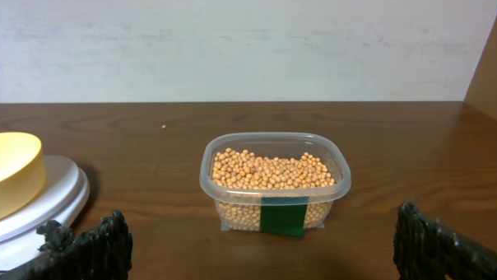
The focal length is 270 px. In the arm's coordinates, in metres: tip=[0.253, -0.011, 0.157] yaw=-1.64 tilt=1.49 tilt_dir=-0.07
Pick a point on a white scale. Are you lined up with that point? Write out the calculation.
White scale: pixel (58, 204)
Where the gripper would land if lowered vertically: below the image
Offset right in the image ≈ -0.215 m
Offset up in the image ≈ 0.149 m
Image right, in the arm's axes = (cos(yaw), sin(yaw)) = (cos(-1.64), sin(-1.64)) = (-0.069, -0.998)
Image up, in the arm's axes = (-sin(yaw), cos(yaw)) = (0.998, -0.069)
Move = offset right × image right + offset up × image up = -0.215 × (-0.069, -0.998) + 0.149 × (0.998, -0.069) = (0.164, 0.204) m
Goal = tip + move = (0.253, -0.011) + (0.164, 0.204) = (0.417, 0.193) m
Distance to move = √(0.164² + 0.204²) = 0.262 m
Lined up (within 0.02 m)? 0.262 ≥ 0.02, so no
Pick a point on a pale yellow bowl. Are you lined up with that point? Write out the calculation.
Pale yellow bowl: pixel (20, 165)
Where the gripper would land if lowered vertically: below the image
Offset right in the image ≈ -0.241 m
Offset up in the image ≈ 0.155 m
Image right, in the arm's axes = (cos(yaw), sin(yaw)) = (cos(-1.64), sin(-1.64)) = (-0.069, -0.998)
Image up, in the arm's axes = (-sin(yaw), cos(yaw)) = (0.998, -0.069)
Move = offset right × image right + offset up × image up = -0.241 × (-0.069, -0.998) + 0.155 × (0.998, -0.069) = (0.171, 0.230) m
Goal = tip + move = (0.253, -0.011) + (0.171, 0.230) = (0.424, 0.219) m
Distance to move = √(0.171² + 0.230²) = 0.287 m
Lined up (within 0.02 m)? 0.287 ≥ 0.02, so no
